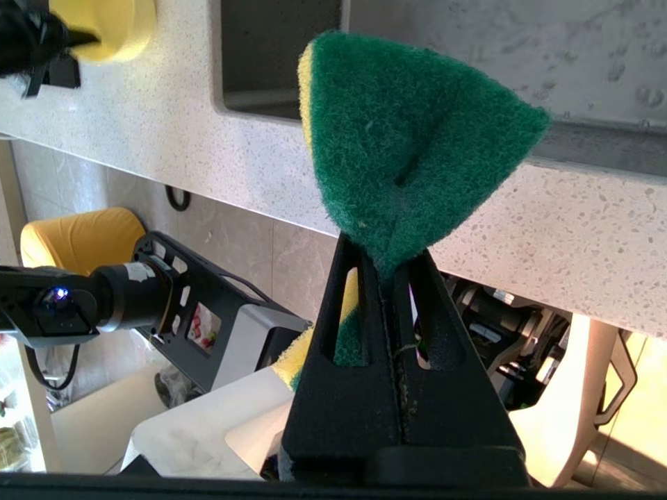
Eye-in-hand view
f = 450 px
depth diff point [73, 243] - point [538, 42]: 1553 millimetres.
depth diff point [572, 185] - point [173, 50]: -204 millimetres.
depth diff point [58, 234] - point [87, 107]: 1335 millimetres.
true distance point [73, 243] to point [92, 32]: 1764 millimetres.
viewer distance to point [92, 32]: 510 millimetres.
